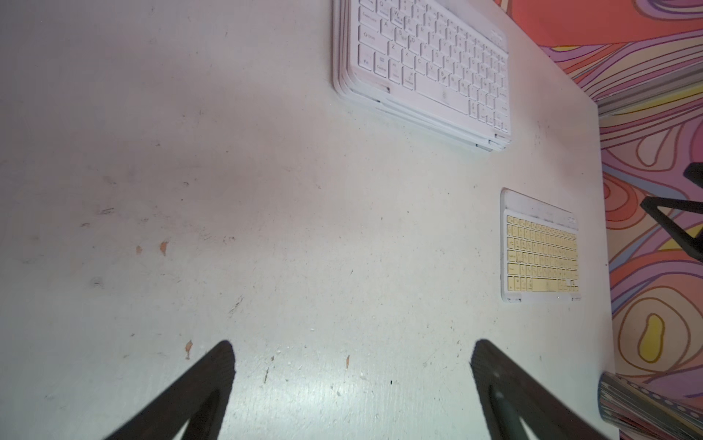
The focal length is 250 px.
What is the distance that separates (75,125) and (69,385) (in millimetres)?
135

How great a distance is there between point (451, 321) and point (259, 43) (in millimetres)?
318

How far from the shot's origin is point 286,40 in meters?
0.211

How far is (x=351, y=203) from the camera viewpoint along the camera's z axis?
22.8cm

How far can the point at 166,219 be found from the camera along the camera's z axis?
0.158 metres

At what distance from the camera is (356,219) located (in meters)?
0.229

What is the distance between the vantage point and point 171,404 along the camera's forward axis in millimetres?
64

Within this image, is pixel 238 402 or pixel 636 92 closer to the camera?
pixel 238 402

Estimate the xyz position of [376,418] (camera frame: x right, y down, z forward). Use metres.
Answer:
(0.022, 0.171, 0.222)

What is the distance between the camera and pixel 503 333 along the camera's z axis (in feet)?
1.076

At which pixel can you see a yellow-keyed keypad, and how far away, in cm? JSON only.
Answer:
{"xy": [540, 251], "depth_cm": 38.9}

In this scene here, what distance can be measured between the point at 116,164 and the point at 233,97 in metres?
0.085

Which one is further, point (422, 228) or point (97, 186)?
point (422, 228)

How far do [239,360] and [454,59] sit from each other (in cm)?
34.9

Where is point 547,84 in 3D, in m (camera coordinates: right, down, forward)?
(0.372, -0.235, 0.466)

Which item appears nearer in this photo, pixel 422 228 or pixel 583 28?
pixel 422 228

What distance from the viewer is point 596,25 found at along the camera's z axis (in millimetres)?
450

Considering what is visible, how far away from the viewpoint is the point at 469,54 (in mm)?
299
